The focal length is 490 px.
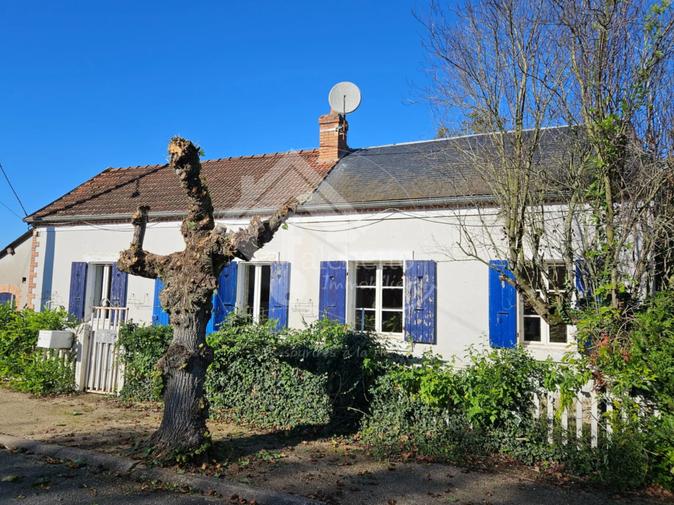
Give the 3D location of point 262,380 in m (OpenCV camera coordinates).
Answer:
(-0.99, 1.69, 6.46)

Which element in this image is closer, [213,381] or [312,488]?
[312,488]

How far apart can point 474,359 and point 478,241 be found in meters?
2.61

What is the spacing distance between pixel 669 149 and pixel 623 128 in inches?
20.1

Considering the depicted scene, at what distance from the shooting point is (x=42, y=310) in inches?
455

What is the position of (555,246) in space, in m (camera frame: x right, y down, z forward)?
(2.66, -0.07, 6.08)

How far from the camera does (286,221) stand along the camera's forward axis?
9664 mm

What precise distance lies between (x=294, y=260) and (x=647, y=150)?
5.91 meters

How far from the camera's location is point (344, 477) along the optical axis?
4.65 meters

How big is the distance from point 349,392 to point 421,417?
0.92 m

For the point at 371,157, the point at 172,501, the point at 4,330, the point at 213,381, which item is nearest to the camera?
the point at 172,501

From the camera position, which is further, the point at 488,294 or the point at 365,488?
the point at 488,294

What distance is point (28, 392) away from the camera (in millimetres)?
8135

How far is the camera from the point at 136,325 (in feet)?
26.1

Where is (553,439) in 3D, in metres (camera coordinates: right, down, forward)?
(2.12, 1.83, 4.87)

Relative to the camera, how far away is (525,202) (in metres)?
5.98

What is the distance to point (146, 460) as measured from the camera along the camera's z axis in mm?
4783

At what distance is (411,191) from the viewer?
28.9ft

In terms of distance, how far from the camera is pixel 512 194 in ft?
19.6

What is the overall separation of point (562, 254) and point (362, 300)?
394 centimetres

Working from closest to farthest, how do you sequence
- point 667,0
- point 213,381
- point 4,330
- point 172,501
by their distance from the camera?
1. point 172,501
2. point 667,0
3. point 213,381
4. point 4,330

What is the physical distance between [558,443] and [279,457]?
2795mm
